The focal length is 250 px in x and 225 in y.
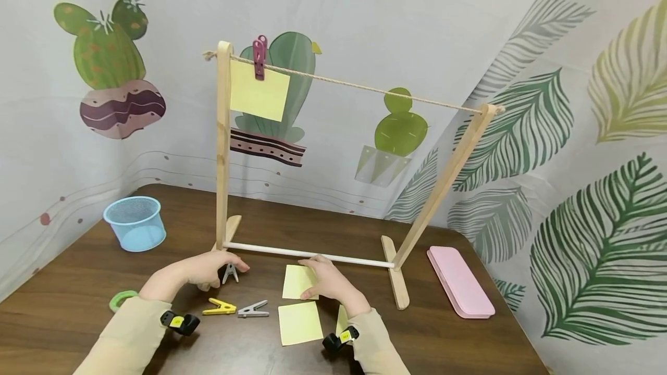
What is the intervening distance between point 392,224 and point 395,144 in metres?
0.321

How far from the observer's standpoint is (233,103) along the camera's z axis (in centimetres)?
35.6

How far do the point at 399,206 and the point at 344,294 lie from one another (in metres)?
0.386

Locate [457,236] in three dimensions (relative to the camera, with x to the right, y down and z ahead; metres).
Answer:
(0.405, 0.181, 0.803)

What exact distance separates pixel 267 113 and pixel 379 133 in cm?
28.9

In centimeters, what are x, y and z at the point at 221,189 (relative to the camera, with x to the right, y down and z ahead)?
(-20.4, 0.4, 44.2)

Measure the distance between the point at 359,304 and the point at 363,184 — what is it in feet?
1.133

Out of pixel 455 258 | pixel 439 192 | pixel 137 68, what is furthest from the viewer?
pixel 455 258

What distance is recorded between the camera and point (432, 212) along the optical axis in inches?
18.87

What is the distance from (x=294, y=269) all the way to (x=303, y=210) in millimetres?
239

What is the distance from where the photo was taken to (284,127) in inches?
22.57

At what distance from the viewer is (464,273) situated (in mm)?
626

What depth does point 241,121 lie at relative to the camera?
0.567 metres

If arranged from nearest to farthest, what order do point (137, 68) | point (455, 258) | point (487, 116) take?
point (487, 116), point (137, 68), point (455, 258)

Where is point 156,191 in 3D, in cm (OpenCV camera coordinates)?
(-50.8, 1.2, 70.0)

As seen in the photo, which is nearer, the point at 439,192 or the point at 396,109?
the point at 439,192

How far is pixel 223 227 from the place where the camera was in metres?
0.514

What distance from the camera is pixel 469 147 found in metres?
0.385

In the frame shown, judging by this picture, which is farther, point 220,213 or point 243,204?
point 243,204

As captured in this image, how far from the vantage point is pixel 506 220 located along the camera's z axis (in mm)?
680

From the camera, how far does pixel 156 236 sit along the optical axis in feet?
1.768

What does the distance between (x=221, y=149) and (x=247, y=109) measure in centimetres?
8.3

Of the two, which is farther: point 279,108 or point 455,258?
point 455,258
